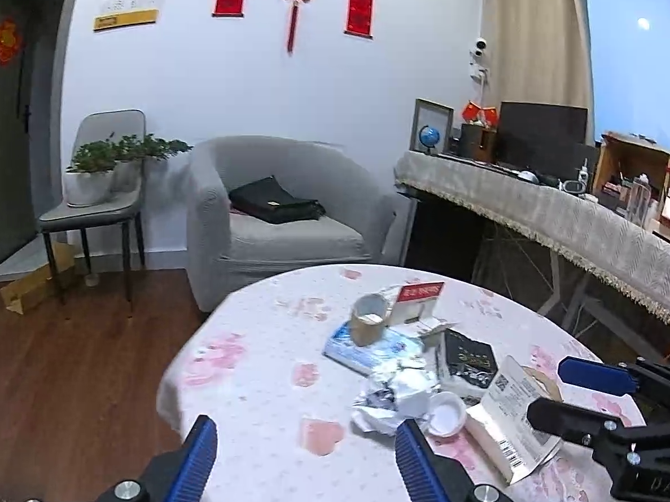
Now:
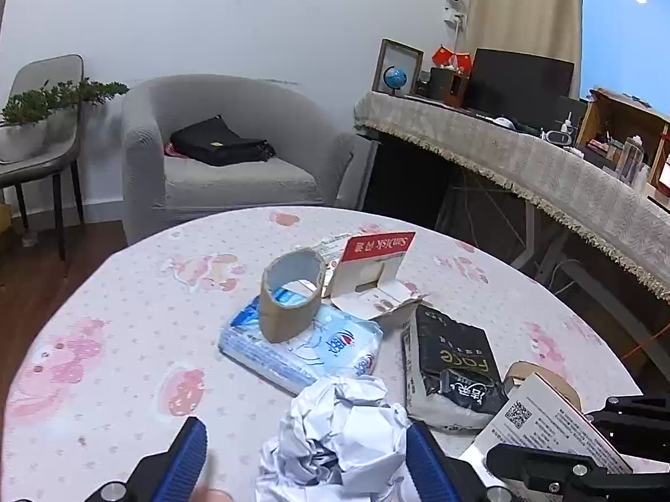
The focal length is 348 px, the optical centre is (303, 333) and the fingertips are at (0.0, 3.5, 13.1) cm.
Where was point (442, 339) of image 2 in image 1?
[460, 348]
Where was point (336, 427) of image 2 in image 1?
[395, 378]
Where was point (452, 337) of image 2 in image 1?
[467, 347]
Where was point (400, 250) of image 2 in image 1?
[434, 295]
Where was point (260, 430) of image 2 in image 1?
[354, 394]
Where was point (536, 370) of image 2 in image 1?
[521, 365]
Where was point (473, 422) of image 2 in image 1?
[479, 394]
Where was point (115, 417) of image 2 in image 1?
[264, 387]
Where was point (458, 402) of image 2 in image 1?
[469, 381]
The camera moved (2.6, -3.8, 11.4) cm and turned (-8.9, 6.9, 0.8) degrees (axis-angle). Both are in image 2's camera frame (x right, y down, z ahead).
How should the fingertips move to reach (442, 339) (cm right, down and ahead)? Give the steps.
In image 1: (460, 348)
Lens distortion: small
Corrected for the turn = (460, 348) rotated by (8.9, -6.9, -0.8) degrees = (412, 292)
Parallax in y = 292 - 339 = -47 px
Pixels from centre = 292 - 333 = -41 px
Depth = (focal length * move down - pixels from centre * move ahead) / parallax = (348 * (-3.8) - (-41) * 11.4) / (-47) = (-1322.4 - (-467.4)) / (-47) = -855 / (-47) = 18.2 cm
Right of the camera: about 7.7 cm
Down from the camera: about 0.3 cm
From the fingertips = (right, down, depth) - fingertips = (7.7, 0.3, 18.2) - (0.0, 3.5, 13.1) = (7.7, -3.2, 5.1) cm
Between the fingers? no
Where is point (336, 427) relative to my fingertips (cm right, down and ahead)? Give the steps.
In image 1: (395, 378)
Lens distortion: small
Corrected for the turn = (395, 378) rotated by (8.9, -6.9, -0.8) degrees = (351, 322)
Parallax in y = 322 - 427 = -105 px
Pixels from centre = 322 - 333 = -11 px
Depth = (focal length * move down - pixels from centre * move ahead) / parallax = (348 * (-3.8) - (-11) * 11.4) / (-105) = (-1322.4 - (-125.4)) / (-105) = -1197 / (-105) = 11.4 cm
Right of the camera = (x - centre x) * depth / focal length = (336 - 303) * 11.4 / 348 = 1.1 cm
Down from the camera = (y - centre y) * depth / focal length = (427 - 333) * 11.4 / 348 = 3.1 cm
From the fingertips = (right, down, depth) - fingertips = (1.1, 3.1, 11.4) - (0.0, 3.5, 13.1) = (1.1, -0.4, -1.7) cm
Between the fingers? yes
